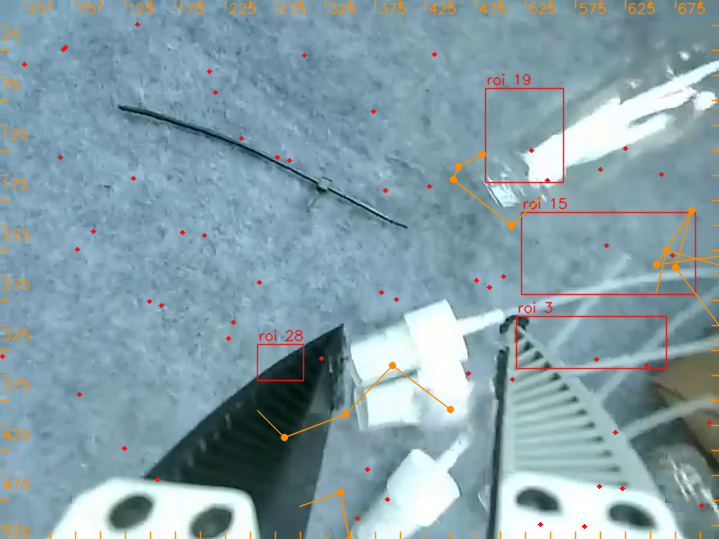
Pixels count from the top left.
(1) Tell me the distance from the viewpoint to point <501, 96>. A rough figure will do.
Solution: 0.18m.
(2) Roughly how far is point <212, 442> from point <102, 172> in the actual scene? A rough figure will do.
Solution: 0.12m.
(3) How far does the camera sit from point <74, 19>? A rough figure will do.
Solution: 0.17m.
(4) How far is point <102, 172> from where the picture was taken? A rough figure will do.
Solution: 0.18m.
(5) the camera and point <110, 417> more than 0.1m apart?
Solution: Yes.
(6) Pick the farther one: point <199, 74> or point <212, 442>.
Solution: Point <199, 74>.
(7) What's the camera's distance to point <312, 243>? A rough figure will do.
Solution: 0.18m.
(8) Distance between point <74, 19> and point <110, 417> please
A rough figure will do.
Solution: 0.14m.
